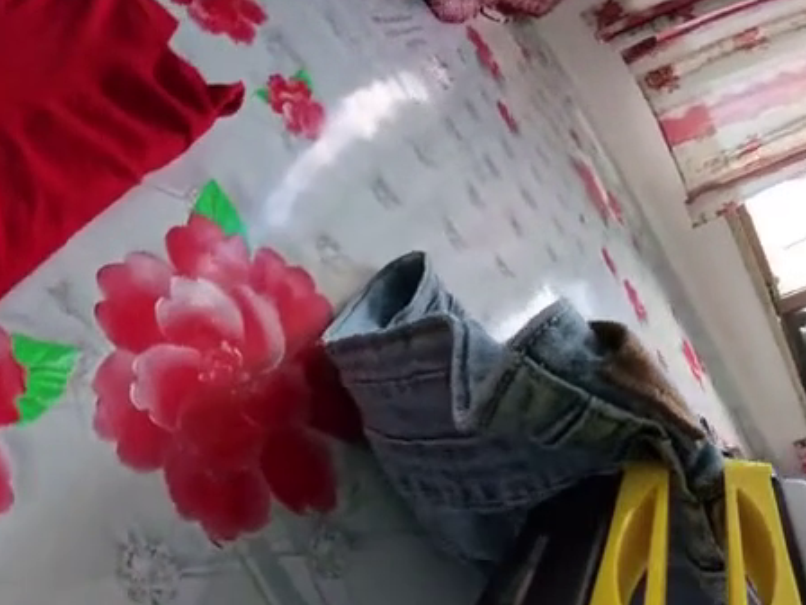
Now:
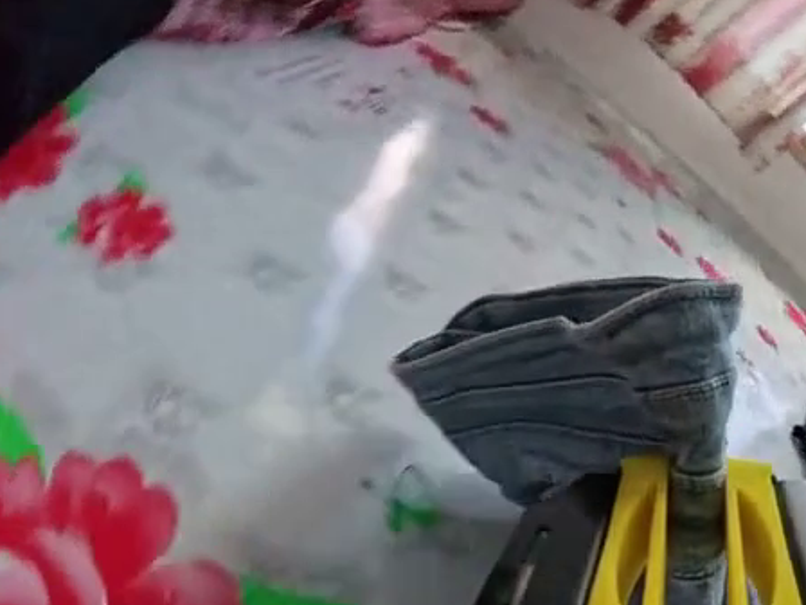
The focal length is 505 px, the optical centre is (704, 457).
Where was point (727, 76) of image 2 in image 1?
[696, 138]
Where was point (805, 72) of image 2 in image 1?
[759, 154]
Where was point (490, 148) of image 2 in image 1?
[504, 142]
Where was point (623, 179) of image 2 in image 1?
[586, 196]
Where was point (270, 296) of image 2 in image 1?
[379, 207]
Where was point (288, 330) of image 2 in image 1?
[387, 235]
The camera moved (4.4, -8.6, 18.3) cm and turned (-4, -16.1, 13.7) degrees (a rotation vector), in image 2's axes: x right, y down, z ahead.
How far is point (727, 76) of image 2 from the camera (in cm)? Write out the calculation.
Same point in image 1: (696, 138)
Lens distortion: too large to triangulate
Depth by eye ≈ 116.1 cm
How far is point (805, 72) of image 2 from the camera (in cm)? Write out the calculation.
Same point in image 1: (759, 154)
Lens distortion: too large to triangulate
Depth by eye ≈ 116.1 cm
